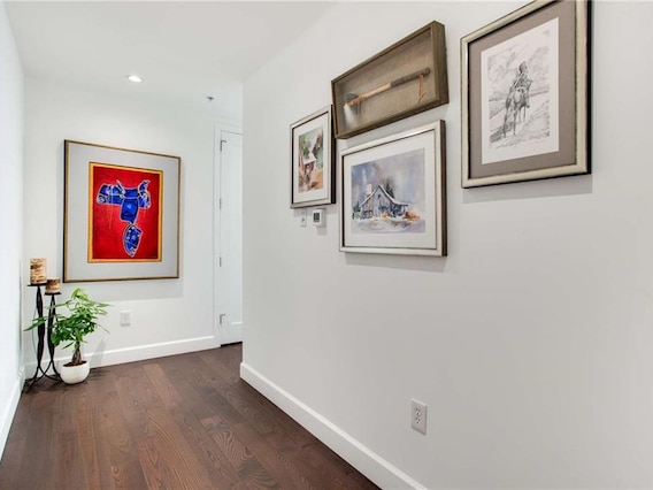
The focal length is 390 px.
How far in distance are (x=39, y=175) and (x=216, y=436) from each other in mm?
2526

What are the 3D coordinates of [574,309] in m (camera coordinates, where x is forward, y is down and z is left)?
(1.10, 0.19, -0.72)

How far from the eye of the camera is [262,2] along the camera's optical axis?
2065 mm

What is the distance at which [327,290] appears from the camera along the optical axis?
211 centimetres

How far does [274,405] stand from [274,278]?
0.83 m

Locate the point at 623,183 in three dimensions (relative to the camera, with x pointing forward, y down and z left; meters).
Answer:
(0.99, -0.16, -0.78)

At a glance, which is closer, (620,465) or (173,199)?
(620,465)

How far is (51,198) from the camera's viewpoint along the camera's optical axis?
322cm

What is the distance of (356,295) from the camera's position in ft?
6.24

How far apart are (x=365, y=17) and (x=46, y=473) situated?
263 cm

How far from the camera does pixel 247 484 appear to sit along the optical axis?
1.74 m

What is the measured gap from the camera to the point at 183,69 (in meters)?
2.89

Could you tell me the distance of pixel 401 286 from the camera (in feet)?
5.41

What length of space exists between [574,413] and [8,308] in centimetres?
290

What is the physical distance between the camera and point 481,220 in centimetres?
135

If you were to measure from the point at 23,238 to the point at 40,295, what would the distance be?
46cm

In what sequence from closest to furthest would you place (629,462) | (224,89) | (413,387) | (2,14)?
(629,462)
(413,387)
(2,14)
(224,89)

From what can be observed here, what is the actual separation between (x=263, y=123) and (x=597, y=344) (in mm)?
2389

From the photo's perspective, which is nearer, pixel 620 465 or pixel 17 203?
pixel 620 465

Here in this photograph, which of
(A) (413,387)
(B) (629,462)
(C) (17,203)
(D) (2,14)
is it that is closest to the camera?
(B) (629,462)

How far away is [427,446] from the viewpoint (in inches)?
60.7

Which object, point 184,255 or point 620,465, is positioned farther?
point 184,255

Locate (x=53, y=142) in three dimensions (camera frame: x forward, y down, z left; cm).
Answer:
(322, -83, 220)
